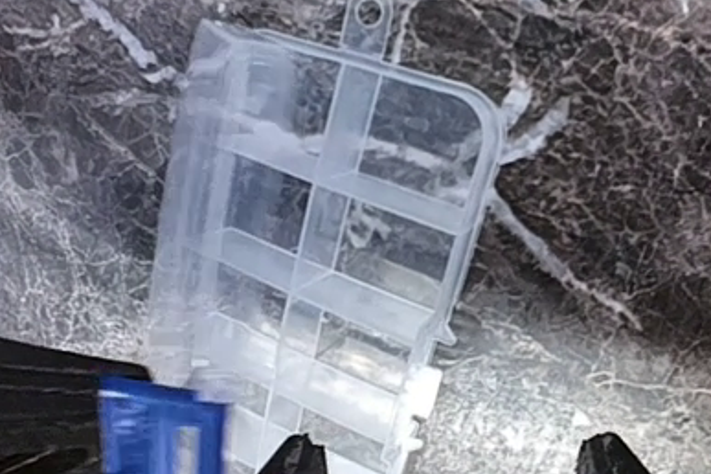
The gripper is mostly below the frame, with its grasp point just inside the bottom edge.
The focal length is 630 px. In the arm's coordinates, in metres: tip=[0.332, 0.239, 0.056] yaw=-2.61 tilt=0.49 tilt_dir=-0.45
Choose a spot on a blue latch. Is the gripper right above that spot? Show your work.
Blue latch: at (162, 434)
Going straight down, the gripper lands at: (507, 368)
Gap right in the picture ≈ -0.037 m
Gap up in the picture ≈ 0.009 m, after correcting for the viewing angle (in raw pixels, the point is below the landing spot)
Picture right, in the arm's axes = (cos(yaw), sin(yaw)) = (cos(-2.61), sin(-2.61)) = (-0.862, -0.507)
Picture up, in the arm's axes = (-sin(yaw), cos(yaw)) = (0.507, -0.862)
Move = gap right × picture right + gap up × picture up = -0.037 × (-0.862, -0.507) + 0.009 × (0.507, -0.862) = (0.036, 0.011) m
New position = tip + move = (0.332, 0.239) + (0.036, 0.011) = (0.368, 0.250) m
Distance to move = √(0.036² + 0.011²) = 0.038 m
Lined up (within 0.02 m)? 0.038 ≥ 0.02, so no
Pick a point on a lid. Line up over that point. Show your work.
Lid: at (329, 180)
Going straight down, the gripper lands at: (507, 368)
Gap right in the picture ≈ -0.043 m
Gap up in the picture ≈ 0.041 m
Picture right, in the arm's axes = (cos(yaw), sin(yaw)) = (cos(-2.61), sin(-2.61)) = (-0.862, -0.507)
Picture up, in the arm's axes = (-sin(yaw), cos(yaw)) = (0.507, -0.862)
Move = gap right × picture right + gap up × picture up = -0.043 × (-0.862, -0.507) + 0.041 × (0.507, -0.862) = (0.058, -0.014) m
New position = tip + move = (0.332, 0.239) + (0.058, -0.014) = (0.390, 0.225) m
Distance to move = √(0.058² + (-0.014)²) = 0.060 m
Lined up already (within 0.02 m)? 0.060 ≥ 0.02, so no
